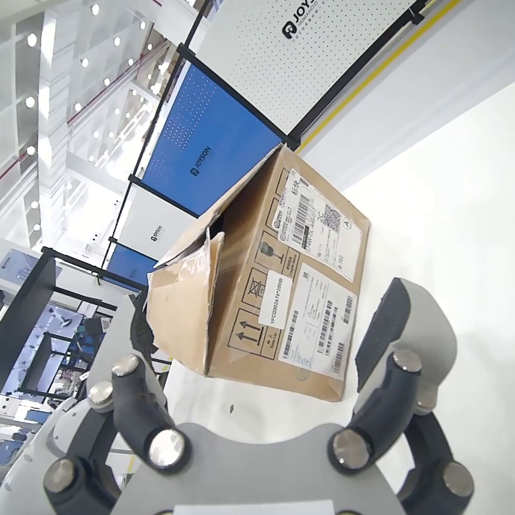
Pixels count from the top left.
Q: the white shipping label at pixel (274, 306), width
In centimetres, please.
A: I'd say 2.7 centimetres.
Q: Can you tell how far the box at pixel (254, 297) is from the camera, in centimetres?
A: 22.2 centimetres.
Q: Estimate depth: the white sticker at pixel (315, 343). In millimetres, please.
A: About 253 millimetres from the camera.
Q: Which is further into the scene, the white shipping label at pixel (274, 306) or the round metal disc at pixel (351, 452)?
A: the white shipping label
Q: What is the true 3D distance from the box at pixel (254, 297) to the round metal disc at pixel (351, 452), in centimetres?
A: I get 17.1 centimetres.
